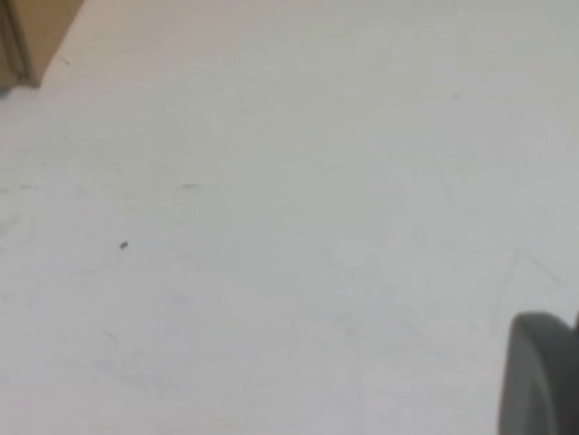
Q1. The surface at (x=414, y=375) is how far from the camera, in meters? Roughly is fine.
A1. Around 0.30 m.

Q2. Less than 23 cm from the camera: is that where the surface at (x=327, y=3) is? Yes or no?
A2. No.

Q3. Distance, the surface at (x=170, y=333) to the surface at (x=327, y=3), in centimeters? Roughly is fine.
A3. Around 30 cm.

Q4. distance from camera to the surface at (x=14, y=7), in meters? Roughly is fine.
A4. Around 0.44 m.

